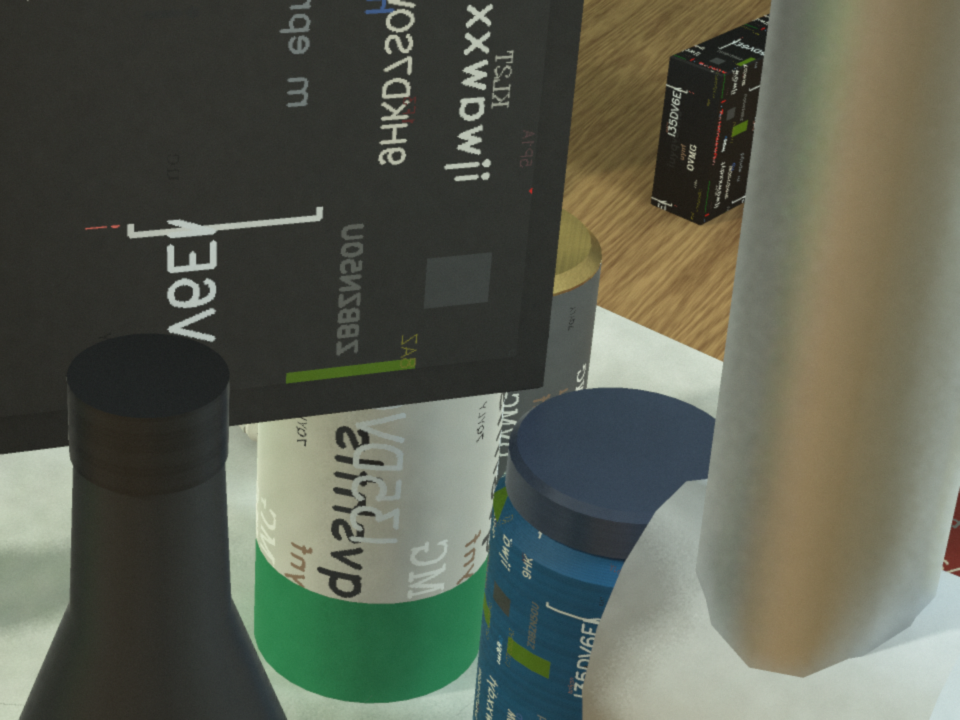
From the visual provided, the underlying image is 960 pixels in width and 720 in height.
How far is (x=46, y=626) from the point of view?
26.70 inches

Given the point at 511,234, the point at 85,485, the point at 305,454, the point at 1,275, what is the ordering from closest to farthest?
1. the point at 85,485
2. the point at 1,275
3. the point at 511,234
4. the point at 305,454

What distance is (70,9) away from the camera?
45.9 centimetres

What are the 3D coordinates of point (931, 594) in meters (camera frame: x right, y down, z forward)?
(0.092, 0.048, 0.420)

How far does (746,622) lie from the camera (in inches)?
16.37

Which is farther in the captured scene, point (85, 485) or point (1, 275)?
point (1, 275)

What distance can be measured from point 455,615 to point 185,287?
7.46 inches

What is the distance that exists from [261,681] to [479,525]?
0.23 metres

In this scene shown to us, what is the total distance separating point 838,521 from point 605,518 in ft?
0.40

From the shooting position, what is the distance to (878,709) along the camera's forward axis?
0.41 m

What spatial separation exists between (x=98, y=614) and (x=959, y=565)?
389 millimetres

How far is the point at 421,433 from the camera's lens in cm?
60.7

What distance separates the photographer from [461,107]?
0.51 m

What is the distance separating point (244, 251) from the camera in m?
0.51

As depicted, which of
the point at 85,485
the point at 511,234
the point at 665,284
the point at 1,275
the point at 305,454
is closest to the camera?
the point at 85,485

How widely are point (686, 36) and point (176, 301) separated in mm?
707

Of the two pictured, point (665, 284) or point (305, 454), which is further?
point (665, 284)

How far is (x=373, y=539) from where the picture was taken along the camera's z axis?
0.62 metres

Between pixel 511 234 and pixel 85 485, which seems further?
pixel 511 234

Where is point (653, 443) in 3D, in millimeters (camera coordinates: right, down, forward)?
(45, 22, 536)

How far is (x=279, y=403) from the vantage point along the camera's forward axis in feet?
1.75

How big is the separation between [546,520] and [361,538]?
119mm

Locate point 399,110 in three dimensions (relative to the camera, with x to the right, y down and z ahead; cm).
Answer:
(-1.9, -6.0, 50.0)
